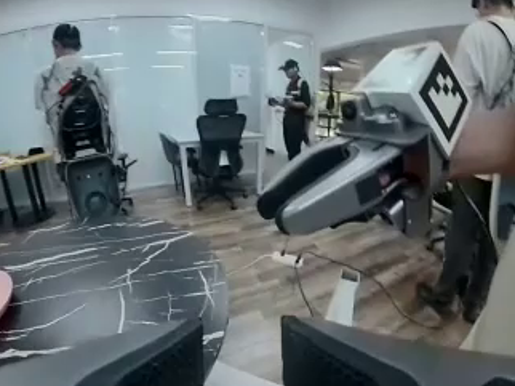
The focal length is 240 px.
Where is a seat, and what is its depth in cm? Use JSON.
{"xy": [218, 132], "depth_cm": 228.7}
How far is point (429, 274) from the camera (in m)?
1.426
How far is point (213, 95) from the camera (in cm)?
320.5
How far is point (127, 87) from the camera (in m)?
2.762
